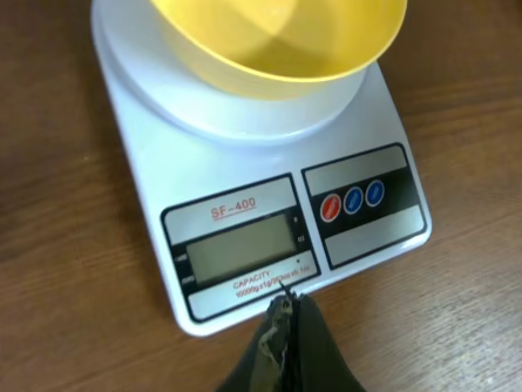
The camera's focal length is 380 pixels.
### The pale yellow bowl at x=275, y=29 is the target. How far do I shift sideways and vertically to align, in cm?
1.3 centimeters to the left, 5.6 centimeters up

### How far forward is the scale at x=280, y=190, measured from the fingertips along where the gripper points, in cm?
around 10.4 centimeters

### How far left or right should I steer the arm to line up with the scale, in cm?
1.0 centimeters to the left

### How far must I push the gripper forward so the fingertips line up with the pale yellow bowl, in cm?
around 13.9 centimeters

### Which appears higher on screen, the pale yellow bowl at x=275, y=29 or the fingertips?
the pale yellow bowl at x=275, y=29

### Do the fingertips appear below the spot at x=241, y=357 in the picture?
no

